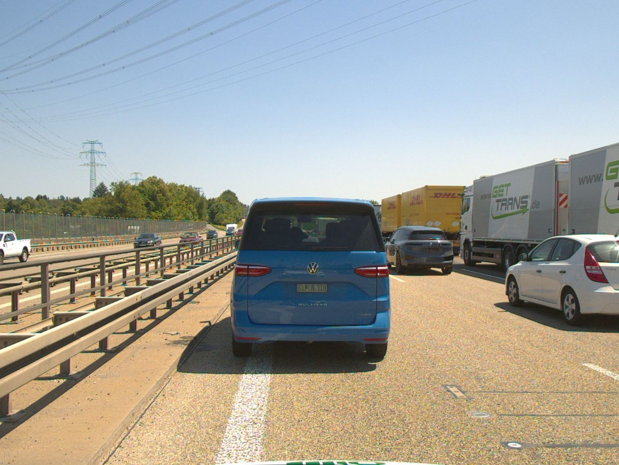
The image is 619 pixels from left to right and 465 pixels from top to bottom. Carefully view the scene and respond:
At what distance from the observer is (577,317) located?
1045 cm

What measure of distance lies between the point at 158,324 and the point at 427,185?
29874 mm

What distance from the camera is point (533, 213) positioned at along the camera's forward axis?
2087 cm

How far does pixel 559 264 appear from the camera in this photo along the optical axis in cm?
1121

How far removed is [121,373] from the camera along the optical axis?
6.34m

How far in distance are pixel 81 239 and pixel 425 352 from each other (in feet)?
227

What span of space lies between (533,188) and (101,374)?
17.8 meters

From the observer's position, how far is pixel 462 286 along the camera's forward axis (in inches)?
701

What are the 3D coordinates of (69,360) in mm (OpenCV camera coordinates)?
(-1924, 973, 4983)

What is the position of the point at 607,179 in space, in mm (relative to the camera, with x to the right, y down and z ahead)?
(7652, -1283, 16123)

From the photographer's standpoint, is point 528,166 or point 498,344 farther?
point 528,166

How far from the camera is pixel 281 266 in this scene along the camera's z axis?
685 centimetres

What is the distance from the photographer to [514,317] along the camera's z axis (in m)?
11.4

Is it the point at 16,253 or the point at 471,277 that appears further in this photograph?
the point at 16,253

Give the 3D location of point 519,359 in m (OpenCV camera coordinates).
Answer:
(2.54, 1.47, 7.60)

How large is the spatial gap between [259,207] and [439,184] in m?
32.0

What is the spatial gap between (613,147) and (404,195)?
28148mm

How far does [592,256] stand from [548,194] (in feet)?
32.2

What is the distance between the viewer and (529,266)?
12492 millimetres

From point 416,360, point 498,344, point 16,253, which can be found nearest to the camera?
point 416,360

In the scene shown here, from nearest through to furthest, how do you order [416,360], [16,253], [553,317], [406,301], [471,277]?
[416,360]
[553,317]
[406,301]
[471,277]
[16,253]

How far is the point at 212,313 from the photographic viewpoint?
1087 centimetres

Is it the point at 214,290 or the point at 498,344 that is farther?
the point at 214,290
